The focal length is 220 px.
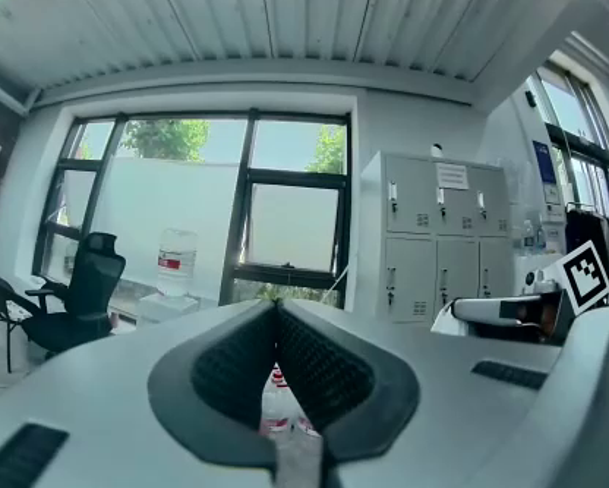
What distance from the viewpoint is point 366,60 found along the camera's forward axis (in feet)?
5.490

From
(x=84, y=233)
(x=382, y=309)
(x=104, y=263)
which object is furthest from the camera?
(x=84, y=233)

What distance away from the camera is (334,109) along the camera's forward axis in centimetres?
199.8

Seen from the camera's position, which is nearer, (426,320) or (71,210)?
(426,320)

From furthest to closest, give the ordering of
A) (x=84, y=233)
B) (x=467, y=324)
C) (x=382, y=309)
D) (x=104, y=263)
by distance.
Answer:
(x=84, y=233), (x=104, y=263), (x=382, y=309), (x=467, y=324)

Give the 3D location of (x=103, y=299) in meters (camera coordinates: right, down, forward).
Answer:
(-1.618, 0.552, 1.430)

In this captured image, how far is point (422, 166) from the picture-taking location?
1275 mm

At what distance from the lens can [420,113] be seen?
5.981 feet

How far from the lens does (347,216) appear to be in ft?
6.522

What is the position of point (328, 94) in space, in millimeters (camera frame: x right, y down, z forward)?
(261, -1375, 1768)

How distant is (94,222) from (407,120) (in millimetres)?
3642

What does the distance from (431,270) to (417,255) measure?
0.399 ft

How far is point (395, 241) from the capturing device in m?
1.245

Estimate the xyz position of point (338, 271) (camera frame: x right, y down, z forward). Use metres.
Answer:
(0.300, 0.246, 1.979)

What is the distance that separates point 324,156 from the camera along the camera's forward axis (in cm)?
213.7

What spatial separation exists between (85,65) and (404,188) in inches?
141.79

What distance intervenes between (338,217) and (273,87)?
4.668 feet

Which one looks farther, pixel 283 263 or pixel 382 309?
pixel 283 263

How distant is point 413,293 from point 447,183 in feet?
2.329

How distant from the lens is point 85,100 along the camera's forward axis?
64.87 inches

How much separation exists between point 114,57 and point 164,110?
0.872 meters

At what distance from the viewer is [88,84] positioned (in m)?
1.540

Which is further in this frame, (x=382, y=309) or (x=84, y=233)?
(x=84, y=233)
